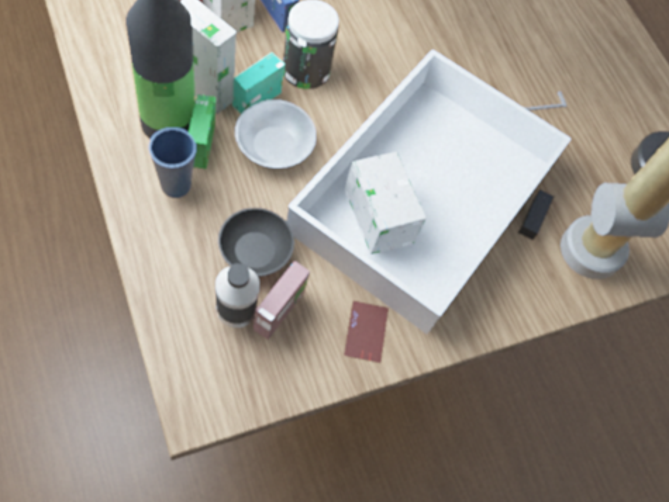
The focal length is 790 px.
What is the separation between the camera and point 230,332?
110.6cm

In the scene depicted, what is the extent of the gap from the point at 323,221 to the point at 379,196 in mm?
109

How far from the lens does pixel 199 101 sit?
1.179m

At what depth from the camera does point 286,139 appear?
1253 mm

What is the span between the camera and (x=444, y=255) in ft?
3.943

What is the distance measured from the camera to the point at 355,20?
1385 millimetres

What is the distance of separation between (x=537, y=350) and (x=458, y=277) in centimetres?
98.4

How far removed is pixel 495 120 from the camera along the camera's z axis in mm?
1301

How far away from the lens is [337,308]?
114.4 cm

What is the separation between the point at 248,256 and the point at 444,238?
300mm

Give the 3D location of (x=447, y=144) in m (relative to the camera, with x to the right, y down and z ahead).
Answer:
(0.183, -0.174, 1.292)

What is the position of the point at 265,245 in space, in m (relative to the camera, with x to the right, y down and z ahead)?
(-0.102, -0.008, 1.167)

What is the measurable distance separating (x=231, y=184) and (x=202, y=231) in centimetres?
9.2

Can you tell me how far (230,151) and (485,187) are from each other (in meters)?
0.407

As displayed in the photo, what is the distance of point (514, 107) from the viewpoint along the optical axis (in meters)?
1.253

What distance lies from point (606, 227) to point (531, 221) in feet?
0.451

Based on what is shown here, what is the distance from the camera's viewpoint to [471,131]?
1.309m

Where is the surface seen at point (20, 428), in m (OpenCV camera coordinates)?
(-0.730, 0.412, 1.821)
